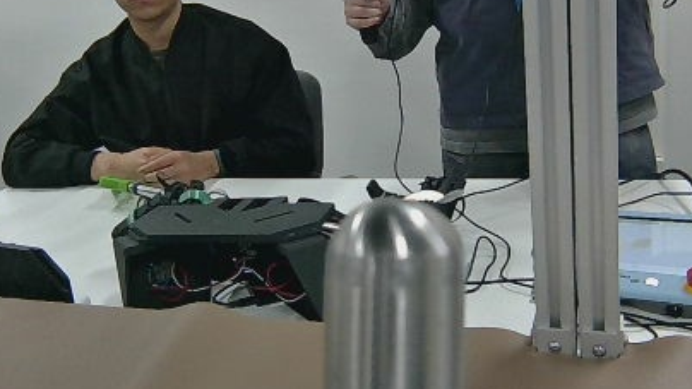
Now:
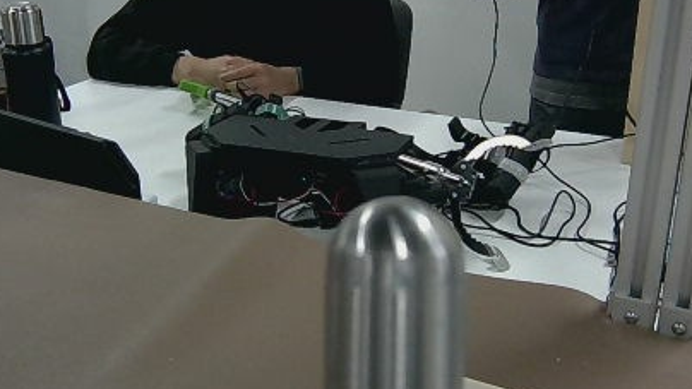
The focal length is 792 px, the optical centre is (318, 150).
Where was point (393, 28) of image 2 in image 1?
[303, 100]
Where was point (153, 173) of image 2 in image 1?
[83, 275]
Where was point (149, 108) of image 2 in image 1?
[72, 210]
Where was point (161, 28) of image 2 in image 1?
[74, 128]
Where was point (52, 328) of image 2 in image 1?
out of view
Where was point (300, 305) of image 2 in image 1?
[245, 384]
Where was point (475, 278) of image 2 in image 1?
hidden
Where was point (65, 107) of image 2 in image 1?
out of view
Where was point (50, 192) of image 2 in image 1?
out of view
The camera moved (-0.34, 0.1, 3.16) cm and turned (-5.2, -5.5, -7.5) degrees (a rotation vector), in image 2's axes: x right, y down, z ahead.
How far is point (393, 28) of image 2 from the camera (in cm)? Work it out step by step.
In image 1: (303, 100)
Lens distortion: small
Without the rotation = (303, 100) rotated by (5.2, 5.5, 7.5) degrees = (391, 31)
Parallax in y = 31 − 28 = 3 px, too small to triangulate
Depth by eye ≈ 166.2 cm
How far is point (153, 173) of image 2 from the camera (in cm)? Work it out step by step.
In image 1: (83, 275)
Lens distortion: small
Without the rotation = (83, 275) rotated by (5.2, 5.5, 7.5) degrees = (156, 174)
Parallax in x = 156 − 153 = 3 px, too small to triangulate
Depth by eye ≈ 117.4 cm
